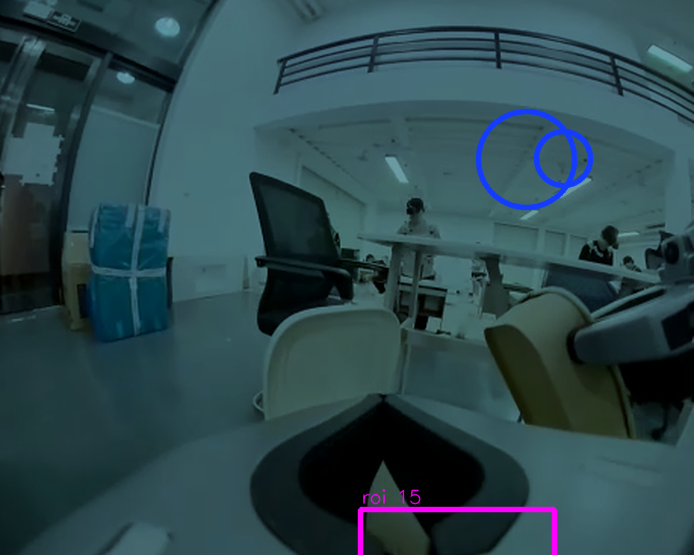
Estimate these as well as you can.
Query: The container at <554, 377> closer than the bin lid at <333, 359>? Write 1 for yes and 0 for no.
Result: 1
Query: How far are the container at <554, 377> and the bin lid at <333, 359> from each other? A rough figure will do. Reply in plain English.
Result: It comes to 0.2 m.
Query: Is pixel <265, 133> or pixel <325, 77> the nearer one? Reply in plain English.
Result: Pixel <325, 77> is closer.
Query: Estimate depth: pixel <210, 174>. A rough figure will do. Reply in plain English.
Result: Pixel <210, 174> sits about 2.6 m away.
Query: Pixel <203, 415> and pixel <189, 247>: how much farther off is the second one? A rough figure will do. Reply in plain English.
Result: Around 1.7 m deeper.
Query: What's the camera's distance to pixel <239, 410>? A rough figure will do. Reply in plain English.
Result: Close to 0.9 m.
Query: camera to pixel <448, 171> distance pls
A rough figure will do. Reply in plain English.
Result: Close to 4.0 m.
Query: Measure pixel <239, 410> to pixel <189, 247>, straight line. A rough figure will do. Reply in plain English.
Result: Straight line: 2.3 m.
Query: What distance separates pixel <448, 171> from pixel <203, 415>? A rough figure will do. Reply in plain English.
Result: Straight line: 4.9 m.
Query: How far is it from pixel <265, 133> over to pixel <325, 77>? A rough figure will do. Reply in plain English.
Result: Estimated: 1.2 m.
